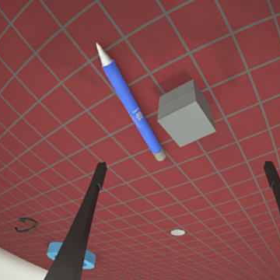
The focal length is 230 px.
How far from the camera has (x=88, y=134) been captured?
0.211m

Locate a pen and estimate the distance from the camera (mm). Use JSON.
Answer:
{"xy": [130, 103], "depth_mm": 172}

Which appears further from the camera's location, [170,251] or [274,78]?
[170,251]

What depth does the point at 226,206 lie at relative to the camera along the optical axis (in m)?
0.275

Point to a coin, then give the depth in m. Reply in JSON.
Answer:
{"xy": [177, 232], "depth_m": 0.333}

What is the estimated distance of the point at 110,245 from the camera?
16.03 inches

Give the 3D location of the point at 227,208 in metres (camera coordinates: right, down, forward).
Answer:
(0.113, 0.090, 0.278)

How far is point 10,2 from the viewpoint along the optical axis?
131 mm

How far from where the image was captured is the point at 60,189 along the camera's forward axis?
0.284 meters

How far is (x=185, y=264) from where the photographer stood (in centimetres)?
46.7

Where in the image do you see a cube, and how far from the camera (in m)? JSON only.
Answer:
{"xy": [186, 113], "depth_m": 0.147}

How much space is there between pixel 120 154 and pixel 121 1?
5.49 inches

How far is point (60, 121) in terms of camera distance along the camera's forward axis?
0.204 meters

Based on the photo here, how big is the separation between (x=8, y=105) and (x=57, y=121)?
0.054m

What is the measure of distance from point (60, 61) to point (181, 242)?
0.342m

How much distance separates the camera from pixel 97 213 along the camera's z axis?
31.7 centimetres

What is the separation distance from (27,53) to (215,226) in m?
0.321

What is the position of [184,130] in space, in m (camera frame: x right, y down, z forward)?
(0.031, -0.006, 0.157)
